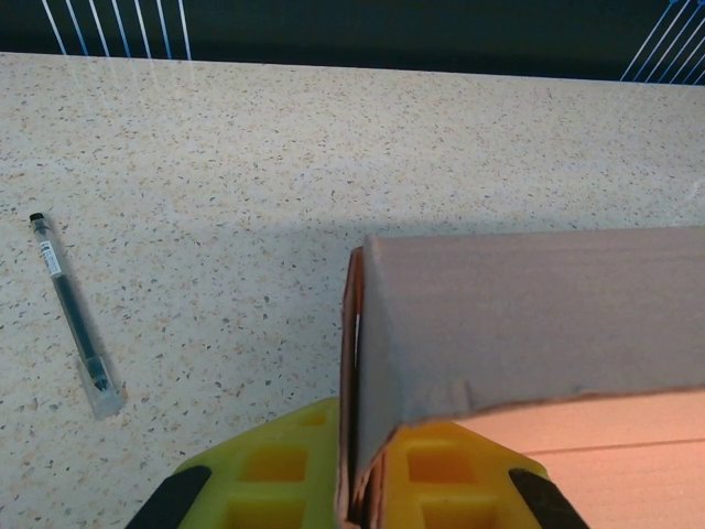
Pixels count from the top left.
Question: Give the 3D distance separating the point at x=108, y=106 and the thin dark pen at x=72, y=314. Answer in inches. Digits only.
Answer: 7.8

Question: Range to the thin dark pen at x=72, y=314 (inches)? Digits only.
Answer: 9.1

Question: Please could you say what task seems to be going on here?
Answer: The gripper seems to be grasping a cardboard box by its edge, perhaps to move or hold it.

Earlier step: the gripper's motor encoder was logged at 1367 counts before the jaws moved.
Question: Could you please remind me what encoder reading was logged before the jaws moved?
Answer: The encoder reading logged was 1367 counts.

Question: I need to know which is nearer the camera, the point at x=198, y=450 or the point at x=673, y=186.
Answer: point at x=198, y=450

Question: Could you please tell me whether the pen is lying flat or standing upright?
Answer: Lying flat

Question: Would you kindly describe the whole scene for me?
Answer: A gripper with yellow-green jaws that have square openings is holding the edge of a cardboard piece, which looks like part of a box, over a pale speckled surface. A dark pen with a clear cap lies on the left. Along the top is a dark area with groups of thin bright lines at both sides.

